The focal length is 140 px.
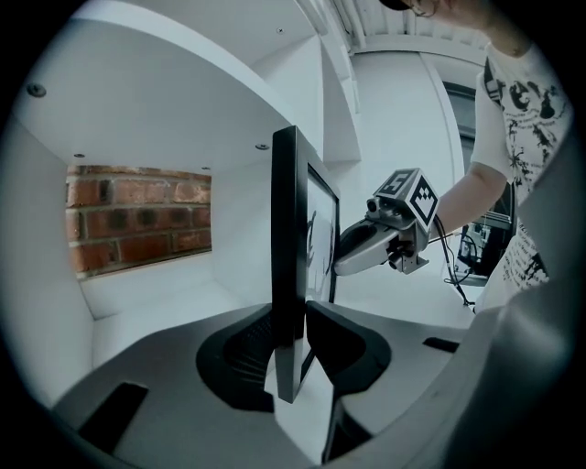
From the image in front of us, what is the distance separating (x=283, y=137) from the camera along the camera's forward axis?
0.076 metres

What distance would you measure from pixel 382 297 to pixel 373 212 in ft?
2.248

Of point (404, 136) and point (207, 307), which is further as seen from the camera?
point (404, 136)

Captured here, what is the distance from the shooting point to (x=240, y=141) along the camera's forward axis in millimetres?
120

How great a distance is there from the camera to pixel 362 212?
0.756 m

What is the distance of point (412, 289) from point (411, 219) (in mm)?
711

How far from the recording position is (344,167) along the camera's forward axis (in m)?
0.758

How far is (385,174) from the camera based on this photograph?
66.1cm

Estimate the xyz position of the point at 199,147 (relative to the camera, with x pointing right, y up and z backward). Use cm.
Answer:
(-10.5, 9.8, -12.3)

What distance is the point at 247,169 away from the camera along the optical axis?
0.657 feet

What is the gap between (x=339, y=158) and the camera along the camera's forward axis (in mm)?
715

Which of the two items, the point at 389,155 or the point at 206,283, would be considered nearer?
the point at 206,283

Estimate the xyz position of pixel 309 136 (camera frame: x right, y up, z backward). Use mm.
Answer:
(16, 93, -116)

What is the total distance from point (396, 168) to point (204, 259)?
0.949m

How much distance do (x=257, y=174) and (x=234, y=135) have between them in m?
0.085

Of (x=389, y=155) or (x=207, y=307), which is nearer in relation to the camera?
(x=207, y=307)

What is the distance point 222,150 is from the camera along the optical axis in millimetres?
140

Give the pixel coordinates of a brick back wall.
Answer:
[137,216]
